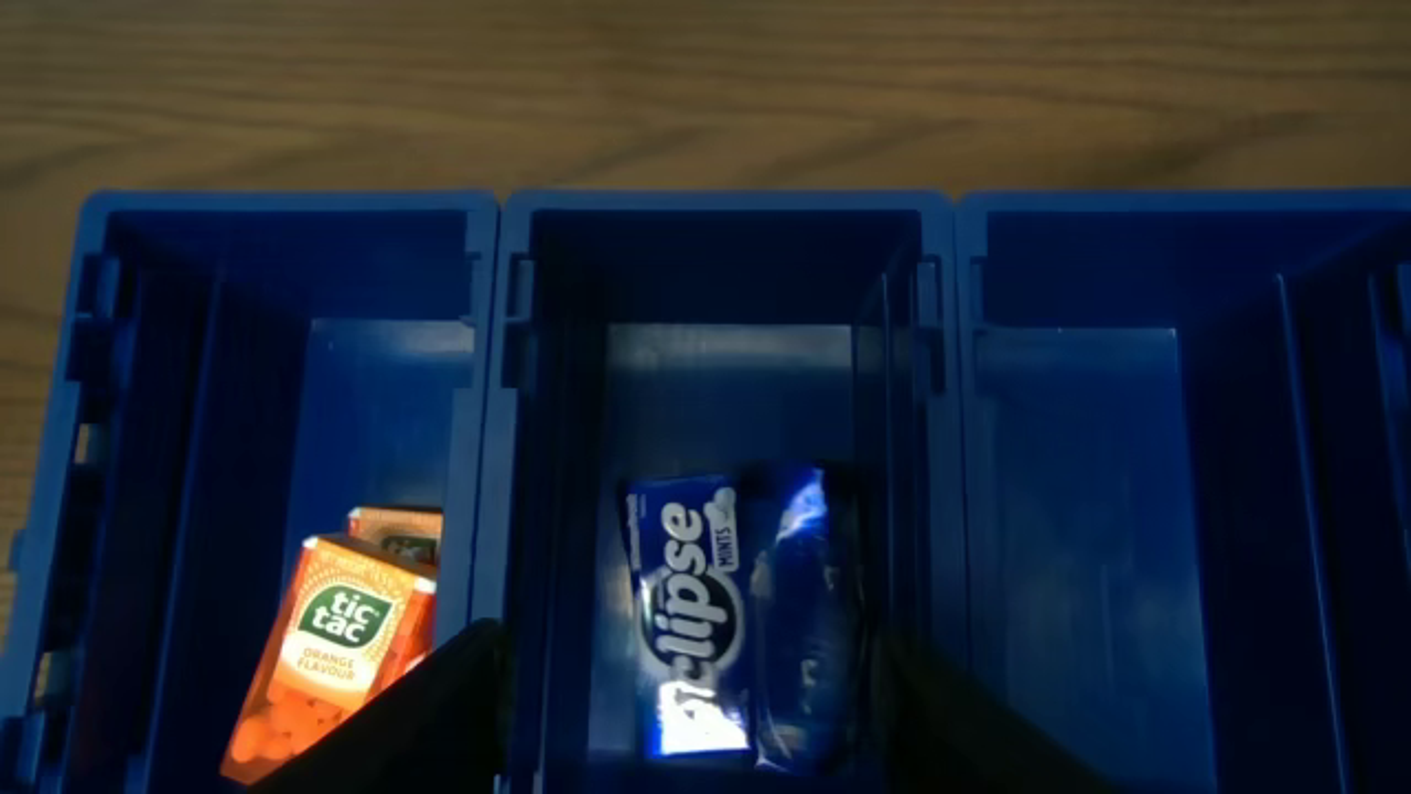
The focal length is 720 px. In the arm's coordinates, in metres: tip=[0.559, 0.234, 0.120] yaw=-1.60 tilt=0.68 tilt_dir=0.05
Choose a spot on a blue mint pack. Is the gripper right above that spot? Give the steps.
Blue mint pack: at (728, 607)
Going straight down, the gripper lands at: (727, 581)
Error right in the picture: about 0.001 m
Error up in the picture: about -0.007 m
Picture right, in the arm's axes = (cos(yaw), sin(yaw)) = (cos(-1.60), sin(-1.60)) = (-0.029, -1.000)
Picture up, in the arm's axes = (-sin(yaw), cos(yaw)) = (1.000, -0.029)
Move = error right * picture right + error up * picture up = 0.001 * (-0.029, -1.000) + (-0.007) * (1.000, -0.029) = (-0.007, -0.001) m
Goal = tip + move = (0.559, 0.234) + (-0.007, -0.001) = (0.552, 0.233) m
Length of the move = sqrt((-0.007)^2 + (-0.001)^2) = 0.007 m
Lined up (within 0.02 m)? 0.007 < 0.02, so yes
